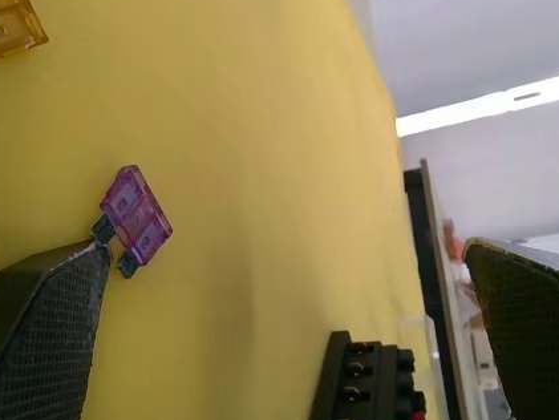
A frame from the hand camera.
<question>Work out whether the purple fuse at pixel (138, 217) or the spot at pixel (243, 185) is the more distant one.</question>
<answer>the spot at pixel (243, 185)</answer>
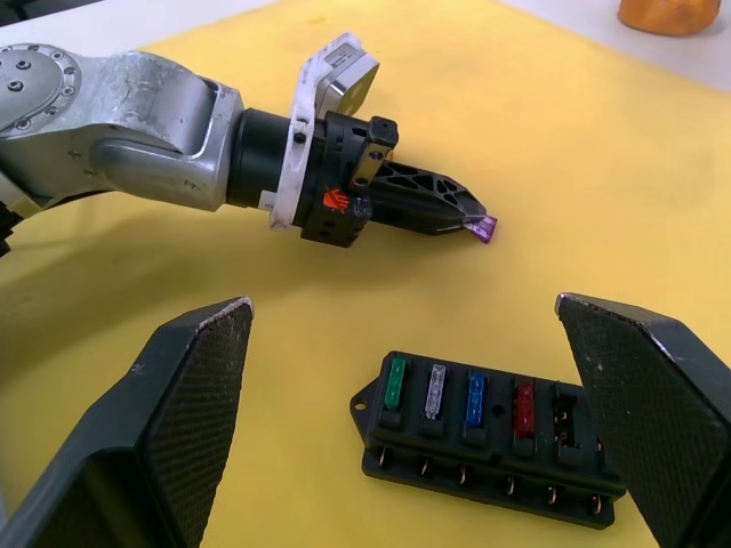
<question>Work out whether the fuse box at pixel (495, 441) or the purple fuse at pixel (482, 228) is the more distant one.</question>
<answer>the purple fuse</answer>
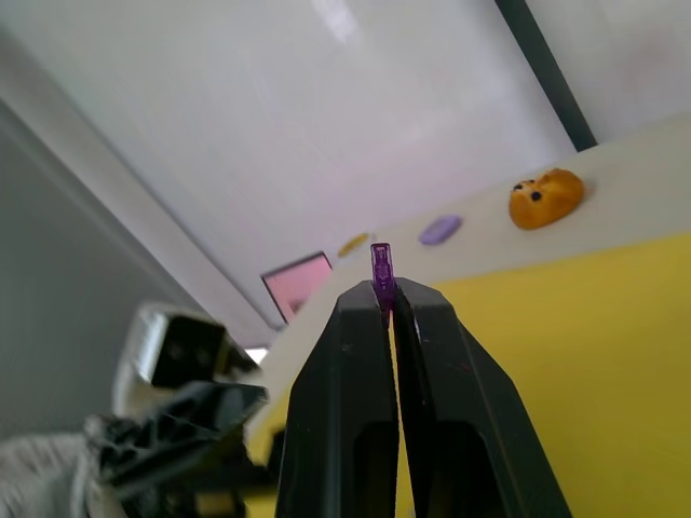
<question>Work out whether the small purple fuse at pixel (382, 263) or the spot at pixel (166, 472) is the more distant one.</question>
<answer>the spot at pixel (166, 472)</answer>
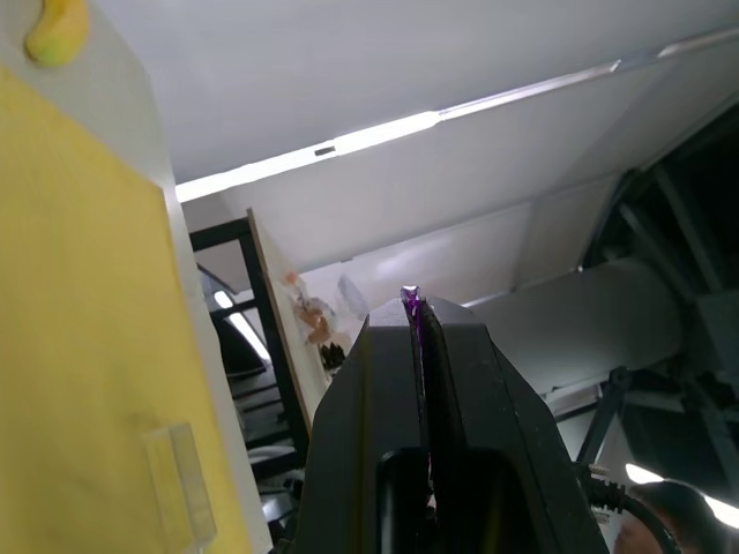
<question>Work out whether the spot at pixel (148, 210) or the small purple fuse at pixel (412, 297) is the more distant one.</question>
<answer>the spot at pixel (148, 210)</answer>
